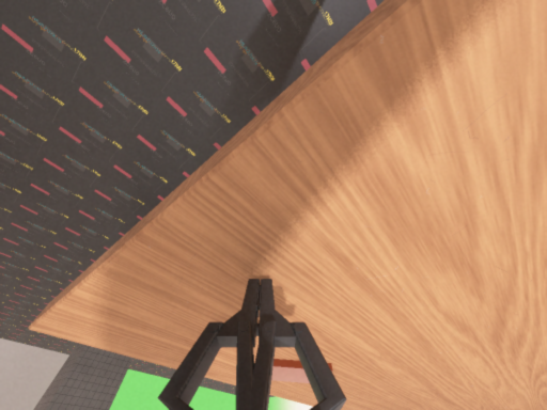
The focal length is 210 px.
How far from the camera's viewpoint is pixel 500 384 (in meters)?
0.287

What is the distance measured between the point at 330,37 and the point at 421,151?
0.764 meters

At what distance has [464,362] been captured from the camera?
0.231 m

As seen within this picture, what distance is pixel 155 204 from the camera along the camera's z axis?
110.9cm

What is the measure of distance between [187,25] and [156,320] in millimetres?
813

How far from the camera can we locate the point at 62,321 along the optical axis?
0.656ft

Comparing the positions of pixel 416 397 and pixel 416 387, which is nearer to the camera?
pixel 416 387

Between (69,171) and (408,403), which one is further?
(69,171)

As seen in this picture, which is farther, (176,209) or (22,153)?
(22,153)

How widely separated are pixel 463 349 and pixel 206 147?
0.922 meters

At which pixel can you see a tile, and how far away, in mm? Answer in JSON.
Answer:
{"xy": [290, 371], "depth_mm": 253}

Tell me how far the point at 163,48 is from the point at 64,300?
0.799 metres

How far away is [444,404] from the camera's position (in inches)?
15.41

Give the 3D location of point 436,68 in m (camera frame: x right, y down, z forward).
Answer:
(0.048, -0.040, 0.061)

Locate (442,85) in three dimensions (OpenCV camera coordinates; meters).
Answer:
(0.052, -0.037, 0.064)

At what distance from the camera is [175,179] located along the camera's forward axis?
1.003 meters

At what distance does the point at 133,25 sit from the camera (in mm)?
641

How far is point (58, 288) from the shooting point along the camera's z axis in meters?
1.760
